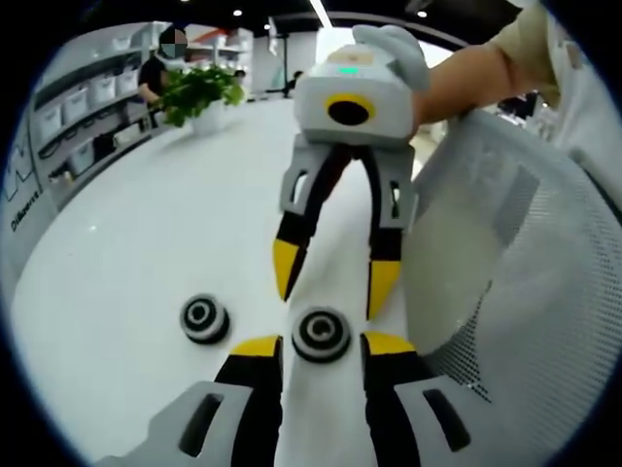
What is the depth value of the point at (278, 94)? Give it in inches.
Its depth is about 65.8 in.

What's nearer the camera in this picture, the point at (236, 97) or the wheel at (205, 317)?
The wheel at (205, 317) is in front.

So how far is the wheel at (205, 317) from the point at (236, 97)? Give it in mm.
Approximately 743 mm.

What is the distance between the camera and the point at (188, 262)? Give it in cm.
Approximately 19.9 cm.

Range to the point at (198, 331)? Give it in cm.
12.8 cm.

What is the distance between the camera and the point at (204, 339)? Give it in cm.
12.6 cm or so.

